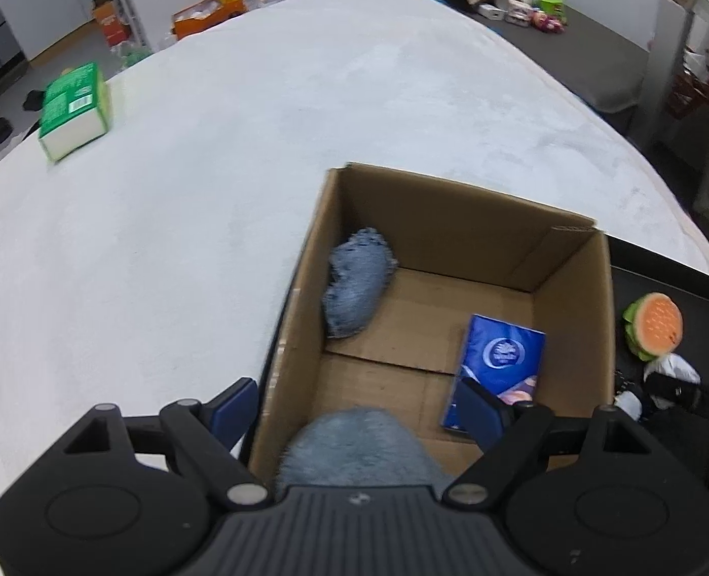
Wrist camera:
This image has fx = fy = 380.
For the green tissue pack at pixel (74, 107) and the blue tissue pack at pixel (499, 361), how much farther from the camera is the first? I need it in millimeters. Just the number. 135
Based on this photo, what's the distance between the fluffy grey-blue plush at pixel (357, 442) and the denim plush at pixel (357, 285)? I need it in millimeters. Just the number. 90
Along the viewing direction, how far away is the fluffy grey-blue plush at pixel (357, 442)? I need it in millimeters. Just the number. 154
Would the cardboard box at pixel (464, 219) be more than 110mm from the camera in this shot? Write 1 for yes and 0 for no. 1
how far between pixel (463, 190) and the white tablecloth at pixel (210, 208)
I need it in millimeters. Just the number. 224
